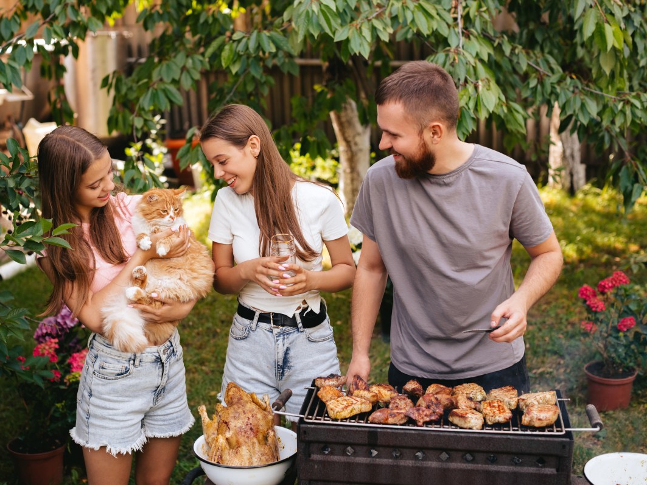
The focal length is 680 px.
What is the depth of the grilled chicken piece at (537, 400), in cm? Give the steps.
Edges: (518, 403), (556, 395)
Real span ~ 12.5 cm
Span in pixels = sqrt((556 - 518)**2 + (403 - 395)**2) = 39 px
Depth = focal length * real span / span in pixels = 680 * 12.5 / 39 = 217.9 cm
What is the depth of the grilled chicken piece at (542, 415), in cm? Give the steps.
Edges: (522, 414), (558, 416)
Real span ~ 10.7 cm
Span in pixels = sqrt((558 - 522)**2 + (416 - 414)**2) = 36 px
Depth = focal length * real span / span in pixels = 680 * 10.7 / 36 = 202.1 cm
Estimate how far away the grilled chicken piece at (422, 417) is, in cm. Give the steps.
Edges: (405, 411), (441, 416)
Real span ~ 11.2 cm
Span in pixels = sqrt((441 - 405)**2 + (416 - 411)**2) = 36 px
Depth = focal length * real span / span in pixels = 680 * 11.2 / 36 = 211.6 cm
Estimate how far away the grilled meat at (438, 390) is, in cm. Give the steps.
Edges: (426, 389), (452, 389)
Real span ~ 9.2 cm
Span in pixels = 452 - 426 = 26 px
Depth = focal length * real span / span in pixels = 680 * 9.2 / 26 = 240.6 cm
